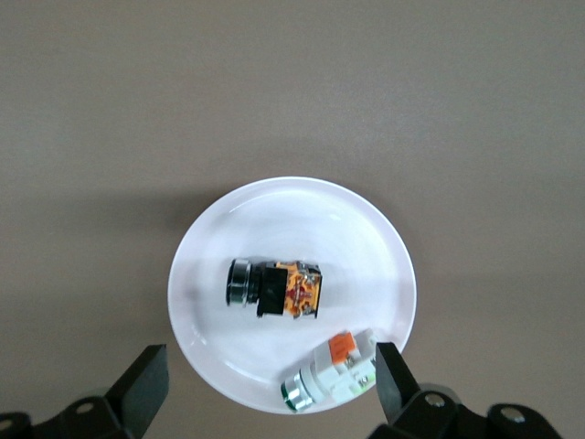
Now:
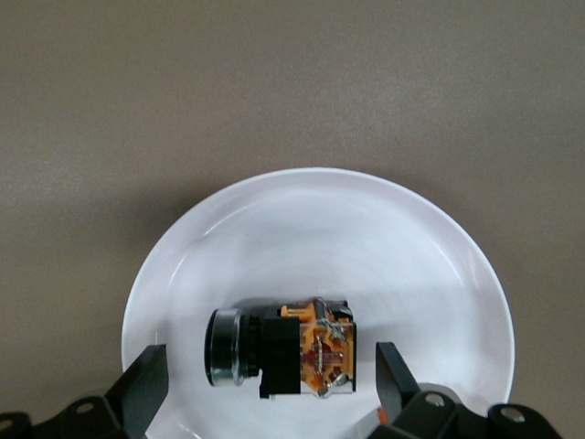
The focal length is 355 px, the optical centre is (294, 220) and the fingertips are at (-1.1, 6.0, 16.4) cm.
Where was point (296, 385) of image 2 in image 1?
[280, 310]
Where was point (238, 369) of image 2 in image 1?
[246, 296]
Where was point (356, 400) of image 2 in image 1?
[316, 331]
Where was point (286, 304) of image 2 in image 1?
[279, 261]
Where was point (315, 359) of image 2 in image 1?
[294, 295]
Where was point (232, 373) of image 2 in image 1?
[242, 299]
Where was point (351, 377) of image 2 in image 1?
[315, 309]
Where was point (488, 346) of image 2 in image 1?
[402, 304]
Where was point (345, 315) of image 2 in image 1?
[316, 271]
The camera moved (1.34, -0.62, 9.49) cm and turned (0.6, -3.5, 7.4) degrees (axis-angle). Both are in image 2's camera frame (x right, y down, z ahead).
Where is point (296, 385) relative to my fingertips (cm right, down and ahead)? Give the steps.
In image 1: (280, 310)
Lens distortion: small
Without the rotation = (280, 310) rotated by (-0.6, 3.5, -7.4) degrees = (314, 314)
Disparity in y = 314 − 385 = -71 px
Pixels from centre = 314 − 220 = 94 px
Depth = (focal length × move down − pixels from centre × move ahead) / disparity = (355 × (-0.62) − 94 × 9.49) / (-71) = (-220.1 − 892.06) / (-71) = -1112.16 / (-71) = 15.7 cm
Right of the camera = (x − centre x) × depth / focal length = (296 − 294) × 15.7 / 355 = 0.1 cm
Down from the camera = (y − centre y) × depth / focal length = (385 − 220) × 15.7 / 355 = 7.3 cm
From the fingertips = (right, down, depth) − fingertips = (0.1, 7.3, 15.7) − (-1.1, 6.0, 16.4) = (1.2, 1.3, -0.7) cm
Between the fingers? maybe
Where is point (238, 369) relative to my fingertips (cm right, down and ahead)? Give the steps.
In image 1: (246, 296)
Lens distortion: small
Without the rotation = (246, 296) rotated by (-0.6, 3.5, -7.4) degrees = (278, 304)
Disparity in y = 304 − 369 = -65 px
Pixels from centre = 304 − 220 = 84 px
Depth = (focal length × move down − pixels from centre × move ahead) / disparity = (355 × (-0.62) − 84 × 9.49) / (-65) = (-220.1 − 797.16) / (-65) = -1017.26 / (-65) = 15.7 cm
Right of the camera = (x − centre x) × depth / focal length = (238 − 294) × 15.7 / 355 = -2.5 cm
Down from the camera = (y − centre y) × depth / focal length = (369 − 220) × 15.7 / 355 = 6.6 cm
From the fingertips = (right, down, depth) − fingertips = (-2.5, 6.6, 15.7) − (-1.1, 6.0, 16.4) = (-1.4, 0.6, -0.7) cm
Between the fingers? yes
